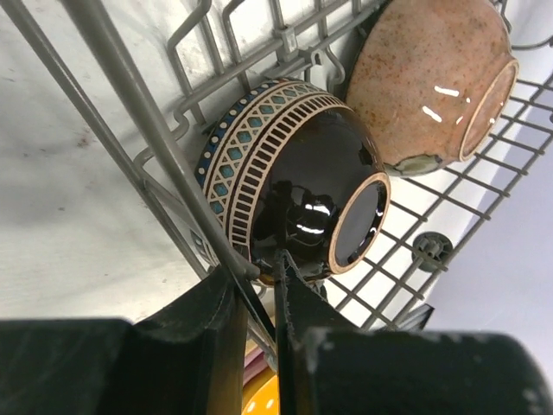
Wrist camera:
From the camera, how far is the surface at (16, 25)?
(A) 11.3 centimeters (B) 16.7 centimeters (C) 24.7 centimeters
A
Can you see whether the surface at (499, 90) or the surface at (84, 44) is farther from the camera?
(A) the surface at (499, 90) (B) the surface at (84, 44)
A
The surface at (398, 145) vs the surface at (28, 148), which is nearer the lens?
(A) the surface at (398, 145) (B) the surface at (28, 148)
B
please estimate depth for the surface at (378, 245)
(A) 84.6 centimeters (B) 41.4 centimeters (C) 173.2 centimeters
B
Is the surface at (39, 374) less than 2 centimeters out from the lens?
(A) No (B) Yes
A
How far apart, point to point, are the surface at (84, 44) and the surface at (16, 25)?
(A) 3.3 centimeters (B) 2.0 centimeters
B
